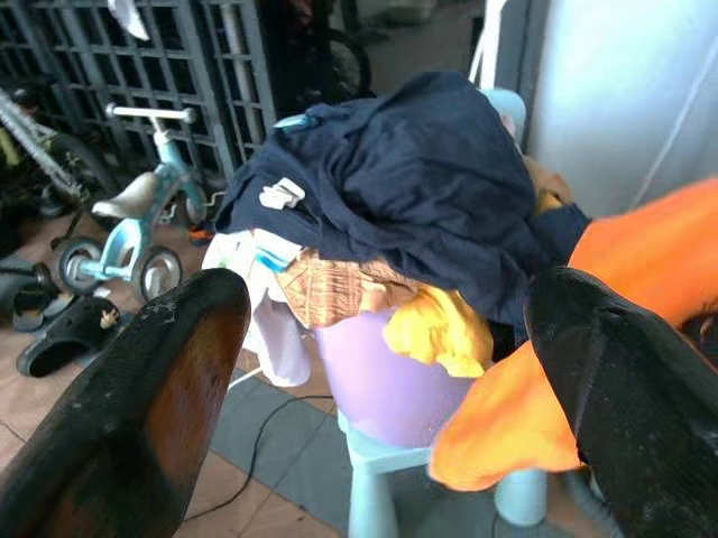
<question>Compute the norm of the vector from the surface at (186, 295) to the surface at (540, 63). [metres]</question>
<answer>1.009 m.</answer>
<question>Looking at this photo, what's the depth of the lilac basin in metres?</question>
<answer>0.501 m.</answer>
